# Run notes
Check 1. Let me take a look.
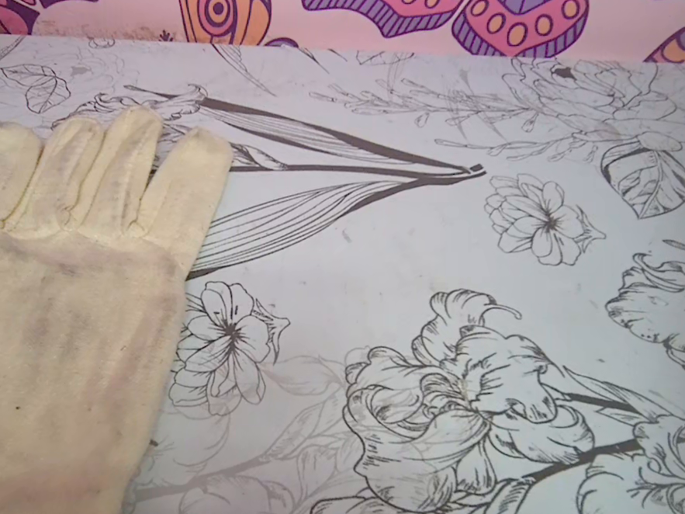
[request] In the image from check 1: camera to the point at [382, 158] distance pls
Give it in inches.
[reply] About 12.4 inches.
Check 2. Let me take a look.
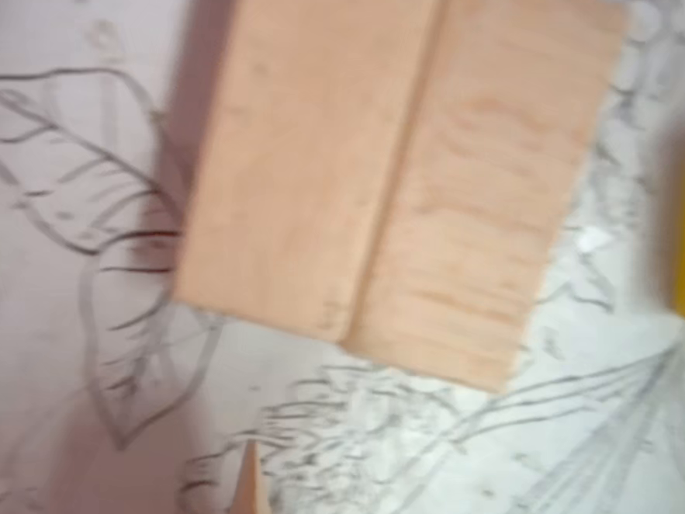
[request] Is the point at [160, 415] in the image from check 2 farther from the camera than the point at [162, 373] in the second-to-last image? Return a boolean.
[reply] False
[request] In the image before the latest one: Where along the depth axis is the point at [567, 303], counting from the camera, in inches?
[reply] About 10.0 inches.
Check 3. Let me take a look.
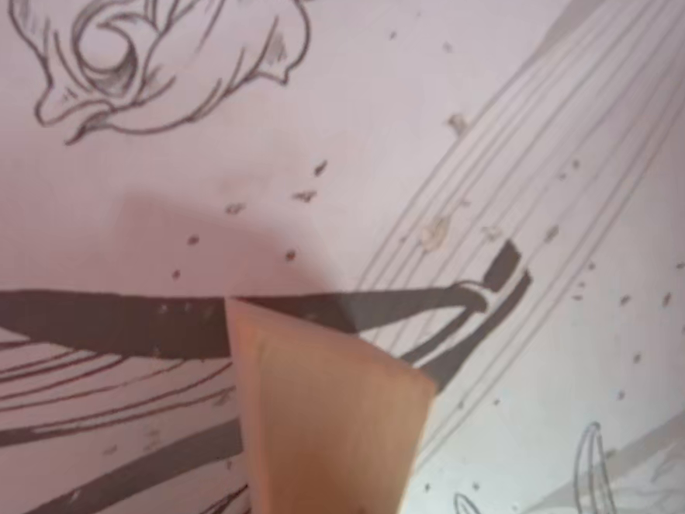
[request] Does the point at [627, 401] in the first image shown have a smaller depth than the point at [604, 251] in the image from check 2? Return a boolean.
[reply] False
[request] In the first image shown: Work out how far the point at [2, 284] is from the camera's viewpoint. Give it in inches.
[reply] About 8.0 inches.
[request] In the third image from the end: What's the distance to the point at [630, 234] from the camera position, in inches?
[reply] About 11.5 inches.
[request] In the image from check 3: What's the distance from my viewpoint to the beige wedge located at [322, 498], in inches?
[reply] About 2.7 inches.
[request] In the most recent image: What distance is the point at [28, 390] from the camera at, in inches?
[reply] About 3.2 inches.
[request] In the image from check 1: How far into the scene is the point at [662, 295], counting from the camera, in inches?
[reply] About 10.5 inches.
